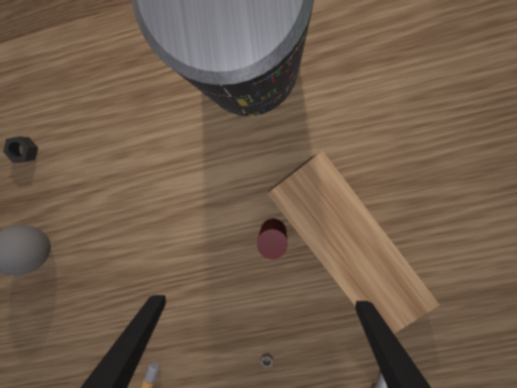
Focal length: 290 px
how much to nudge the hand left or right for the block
right 0.063 m
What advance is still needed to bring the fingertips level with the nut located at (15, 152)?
0.150 m
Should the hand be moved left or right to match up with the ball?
left
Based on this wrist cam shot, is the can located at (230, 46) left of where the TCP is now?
yes
